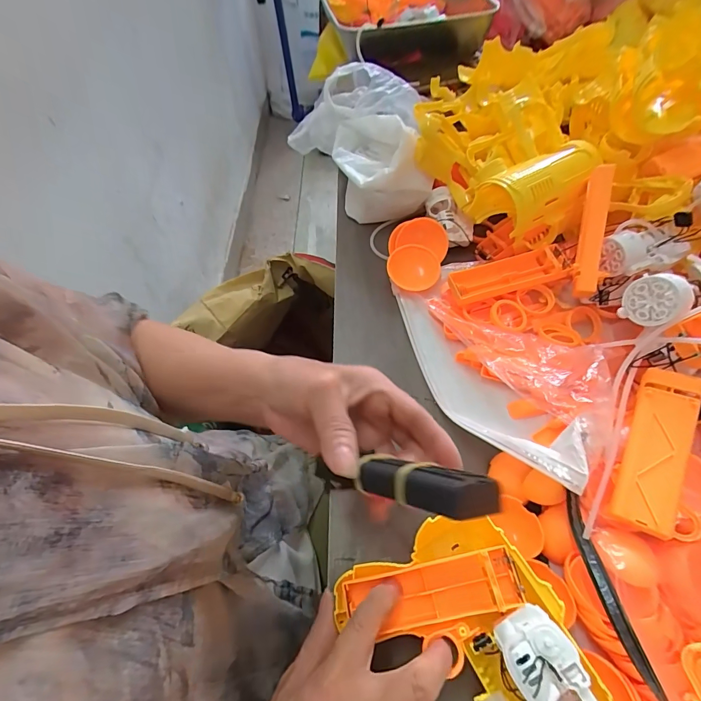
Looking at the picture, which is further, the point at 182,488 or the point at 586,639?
the point at 586,639

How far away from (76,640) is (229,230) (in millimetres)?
1270

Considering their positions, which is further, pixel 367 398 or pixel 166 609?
pixel 367 398

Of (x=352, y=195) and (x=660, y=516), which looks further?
(x=352, y=195)

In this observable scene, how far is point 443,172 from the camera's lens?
417mm

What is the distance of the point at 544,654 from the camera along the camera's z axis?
0.213 meters

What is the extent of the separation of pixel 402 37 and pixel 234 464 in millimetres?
653

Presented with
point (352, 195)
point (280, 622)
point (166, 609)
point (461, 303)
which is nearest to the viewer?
point (166, 609)

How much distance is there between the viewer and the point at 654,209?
1.049 ft

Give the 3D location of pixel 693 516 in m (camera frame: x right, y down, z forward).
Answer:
(0.217, 0.105, 0.237)

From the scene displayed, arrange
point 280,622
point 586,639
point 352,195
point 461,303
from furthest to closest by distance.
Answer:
1. point 352,195
2. point 461,303
3. point 280,622
4. point 586,639

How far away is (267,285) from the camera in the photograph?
2.014 feet

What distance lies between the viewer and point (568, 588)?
242 mm

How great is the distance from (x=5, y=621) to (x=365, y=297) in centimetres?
34.1

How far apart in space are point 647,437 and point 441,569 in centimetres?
16.5

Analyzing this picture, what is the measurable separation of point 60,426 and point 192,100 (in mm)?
715

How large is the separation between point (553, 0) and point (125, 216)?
893mm

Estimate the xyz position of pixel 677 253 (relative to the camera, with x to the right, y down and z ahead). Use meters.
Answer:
(0.278, -0.083, 0.319)

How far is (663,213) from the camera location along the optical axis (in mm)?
319

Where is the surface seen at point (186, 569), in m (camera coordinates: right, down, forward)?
(-0.085, 0.114, 0.195)

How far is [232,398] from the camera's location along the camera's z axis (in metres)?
0.277

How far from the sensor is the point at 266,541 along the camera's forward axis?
0.300 meters

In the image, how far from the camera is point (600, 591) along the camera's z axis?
0.223 metres
